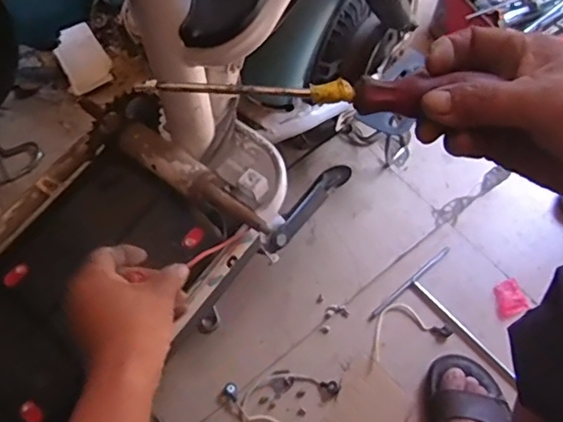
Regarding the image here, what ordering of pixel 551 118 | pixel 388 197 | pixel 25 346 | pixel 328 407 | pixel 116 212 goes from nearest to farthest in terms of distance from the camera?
pixel 551 118 → pixel 25 346 → pixel 116 212 → pixel 328 407 → pixel 388 197

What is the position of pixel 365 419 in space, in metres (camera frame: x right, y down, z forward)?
(0.123, 0.306, 0.782)

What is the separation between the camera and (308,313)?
86.6 centimetres

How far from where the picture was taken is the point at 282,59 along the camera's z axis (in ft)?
2.164

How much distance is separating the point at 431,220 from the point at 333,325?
264 mm

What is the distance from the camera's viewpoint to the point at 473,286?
0.877 metres

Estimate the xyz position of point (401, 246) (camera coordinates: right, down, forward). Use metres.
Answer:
(0.210, 0.062, 0.926)

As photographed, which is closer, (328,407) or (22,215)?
(22,215)

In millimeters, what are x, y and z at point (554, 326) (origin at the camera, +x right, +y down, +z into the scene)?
(217, 91, 415)

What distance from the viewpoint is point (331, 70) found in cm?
76.3

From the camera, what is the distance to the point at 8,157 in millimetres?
1026

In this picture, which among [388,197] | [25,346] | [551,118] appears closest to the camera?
[551,118]

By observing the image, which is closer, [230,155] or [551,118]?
[551,118]

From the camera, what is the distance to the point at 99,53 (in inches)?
44.96

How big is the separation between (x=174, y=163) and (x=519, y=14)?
789mm

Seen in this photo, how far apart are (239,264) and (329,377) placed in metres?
0.236

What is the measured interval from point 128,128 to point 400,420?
0.557m

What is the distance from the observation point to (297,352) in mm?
835

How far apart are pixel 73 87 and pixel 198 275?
0.720m

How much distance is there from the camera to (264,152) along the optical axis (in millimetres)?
632

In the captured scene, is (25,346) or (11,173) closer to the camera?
(25,346)

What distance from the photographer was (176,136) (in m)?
0.599

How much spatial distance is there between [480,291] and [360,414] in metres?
0.283
